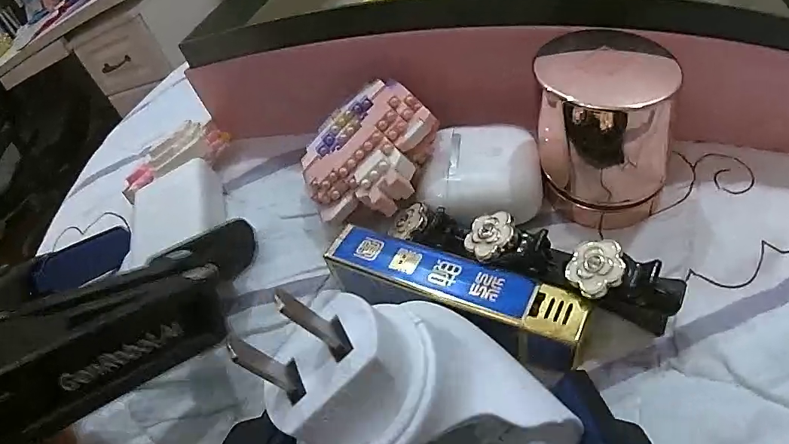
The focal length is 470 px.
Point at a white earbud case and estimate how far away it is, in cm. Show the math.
Location: (485, 180)
Edges: (421, 173), (540, 174)
Span in the image = √((540 - 421)² + (174 - 173)²) = 119 px
True span ≈ 3.9 cm
Distance = focal length · true span / span in the image = 470 · 3.9 / 119 = 15.4 cm
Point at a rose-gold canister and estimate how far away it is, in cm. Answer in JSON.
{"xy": [606, 124], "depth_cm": 11.7}
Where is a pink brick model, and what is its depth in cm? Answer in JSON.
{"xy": [368, 157], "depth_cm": 14.6}
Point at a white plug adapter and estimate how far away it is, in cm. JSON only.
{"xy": [399, 410], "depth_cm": 8.3}
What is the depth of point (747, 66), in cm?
12.6
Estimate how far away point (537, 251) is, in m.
0.122
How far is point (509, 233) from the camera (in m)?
0.125
